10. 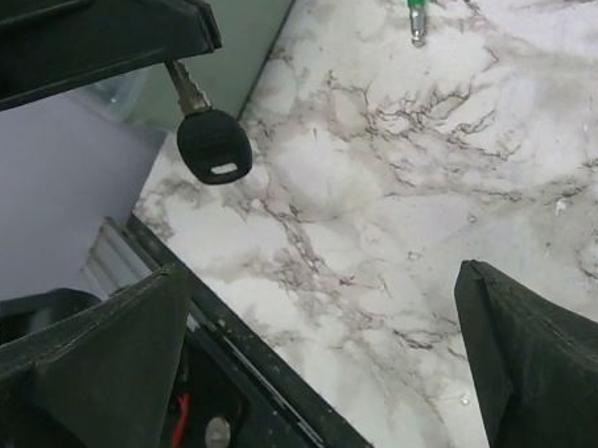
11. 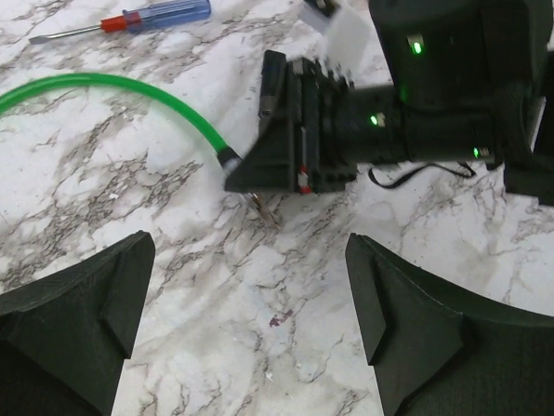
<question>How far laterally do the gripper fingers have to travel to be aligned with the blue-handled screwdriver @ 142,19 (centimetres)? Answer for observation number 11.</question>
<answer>12.8 centimeters left.</answer>
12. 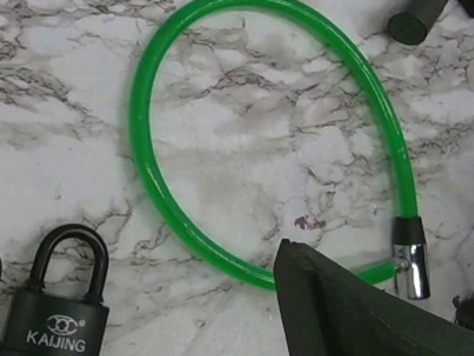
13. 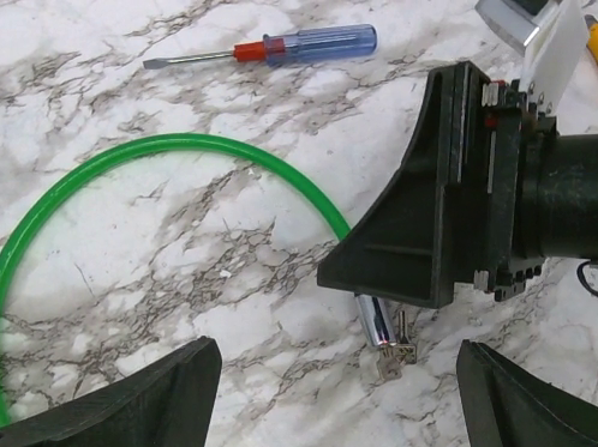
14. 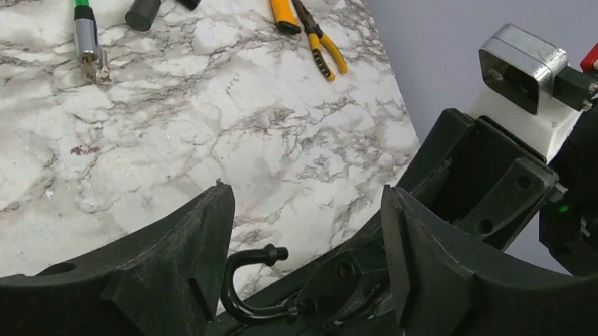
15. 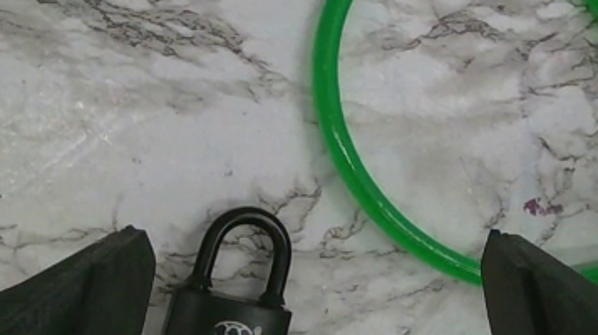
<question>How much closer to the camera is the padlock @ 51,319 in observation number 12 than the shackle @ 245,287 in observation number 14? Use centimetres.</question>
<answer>17.5 centimeters.</answer>
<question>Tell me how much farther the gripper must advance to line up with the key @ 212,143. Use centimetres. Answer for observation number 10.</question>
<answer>5.8 centimeters.</answer>
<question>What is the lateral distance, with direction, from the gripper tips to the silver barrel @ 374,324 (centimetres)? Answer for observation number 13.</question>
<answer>1.8 centimeters right.</answer>
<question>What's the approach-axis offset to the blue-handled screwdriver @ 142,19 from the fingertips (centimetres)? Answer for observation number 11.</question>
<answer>32.1 centimeters.</answer>
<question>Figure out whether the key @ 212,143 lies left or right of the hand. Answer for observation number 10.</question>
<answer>Left.</answer>
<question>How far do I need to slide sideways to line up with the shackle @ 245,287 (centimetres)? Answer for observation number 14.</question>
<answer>8.6 centimeters left.</answer>
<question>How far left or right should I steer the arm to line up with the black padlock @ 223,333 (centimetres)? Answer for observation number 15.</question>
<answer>4.5 centimeters left.</answer>
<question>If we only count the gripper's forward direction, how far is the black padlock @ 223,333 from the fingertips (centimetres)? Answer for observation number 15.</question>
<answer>4.3 centimeters.</answer>
